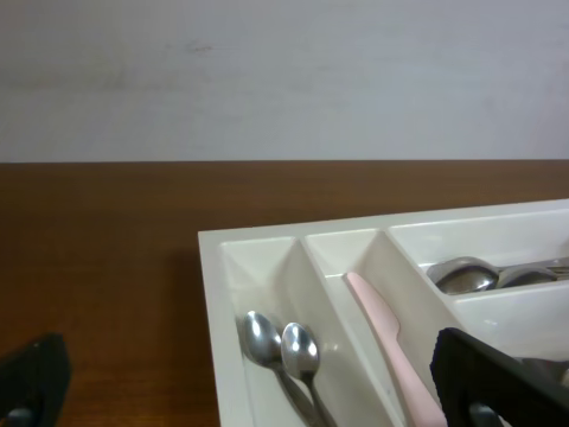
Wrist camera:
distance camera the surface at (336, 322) About 27.8 cm.
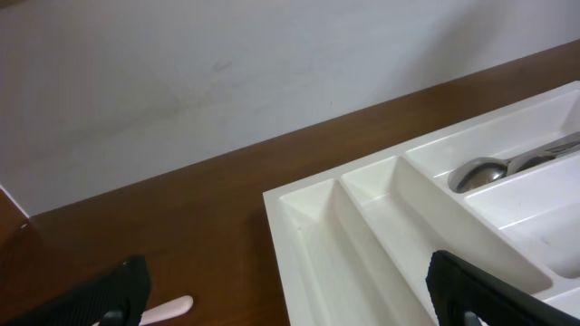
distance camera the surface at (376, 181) About 36.7 cm.
